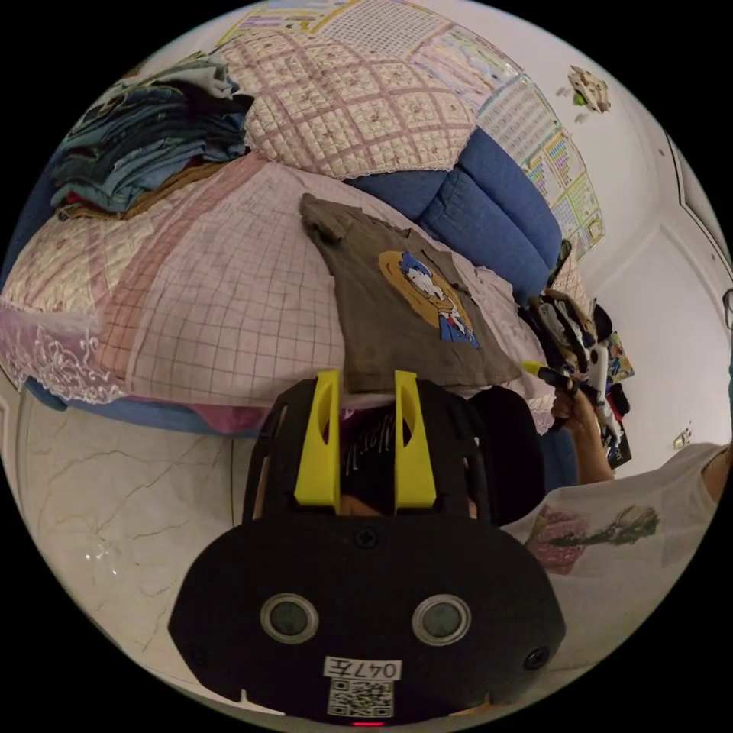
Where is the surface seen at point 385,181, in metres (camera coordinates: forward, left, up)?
(0.948, -0.085, 1.106)

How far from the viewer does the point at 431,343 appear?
542 mm

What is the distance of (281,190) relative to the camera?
60.8 cm

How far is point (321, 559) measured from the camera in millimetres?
42

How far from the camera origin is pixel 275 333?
0.340 meters

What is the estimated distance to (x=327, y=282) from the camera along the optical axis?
0.461 meters

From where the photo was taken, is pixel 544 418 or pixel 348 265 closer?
pixel 348 265

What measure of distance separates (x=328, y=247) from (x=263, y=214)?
23.4cm

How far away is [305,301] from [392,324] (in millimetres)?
207

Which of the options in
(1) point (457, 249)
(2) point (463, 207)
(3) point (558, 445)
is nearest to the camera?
(2) point (463, 207)

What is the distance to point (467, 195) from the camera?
1.102 meters

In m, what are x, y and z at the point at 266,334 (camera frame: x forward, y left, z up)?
(0.332, 0.175, 0.065)

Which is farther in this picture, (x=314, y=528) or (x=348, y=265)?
(x=348, y=265)

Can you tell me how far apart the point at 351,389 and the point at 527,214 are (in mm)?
2168

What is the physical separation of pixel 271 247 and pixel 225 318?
0.800ft

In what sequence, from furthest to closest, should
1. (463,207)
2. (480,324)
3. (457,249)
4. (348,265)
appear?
(457,249) > (463,207) > (480,324) > (348,265)

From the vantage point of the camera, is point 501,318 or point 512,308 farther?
point 512,308

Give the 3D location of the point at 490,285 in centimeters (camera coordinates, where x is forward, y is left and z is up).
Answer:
(151.6, -97.7, 71.7)

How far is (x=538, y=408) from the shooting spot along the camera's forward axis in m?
1.206

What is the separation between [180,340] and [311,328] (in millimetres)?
225

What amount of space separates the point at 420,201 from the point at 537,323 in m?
1.408

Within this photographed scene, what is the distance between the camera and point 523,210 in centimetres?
123.1

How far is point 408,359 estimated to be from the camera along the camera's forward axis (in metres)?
0.475
